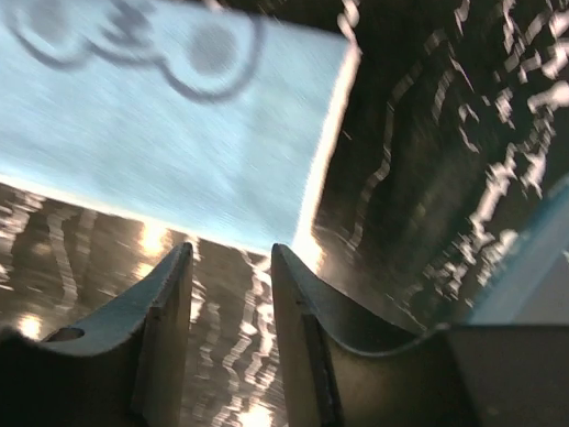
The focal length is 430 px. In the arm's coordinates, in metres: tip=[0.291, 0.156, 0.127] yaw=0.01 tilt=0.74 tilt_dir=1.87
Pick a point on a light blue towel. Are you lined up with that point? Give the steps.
Light blue towel: at (130, 103)
Where the gripper would land if lowered straight down: (277, 202)
Gap right in the image ≈ -0.090 m
Gap up in the image ≈ 0.057 m
Image right, in the arm's axes = (cos(yaw), sin(yaw)) = (cos(0.01), sin(0.01)) = (1.000, 0.010)
Image up, in the arm's axes = (-sin(yaw), cos(yaw)) = (-0.010, 1.000)
Move = gap right × image right + gap up × image up = -0.090 × (1.000, 0.010) + 0.057 × (-0.010, 1.000) = (-0.091, 0.056) m
Goal = tip + move = (0.291, 0.156) + (-0.091, 0.056) = (0.200, 0.212) m
Distance to move = √((-0.091)² + 0.056²) = 0.107 m
Lined up (within 0.02 m)? 0.107 ≥ 0.02, so no
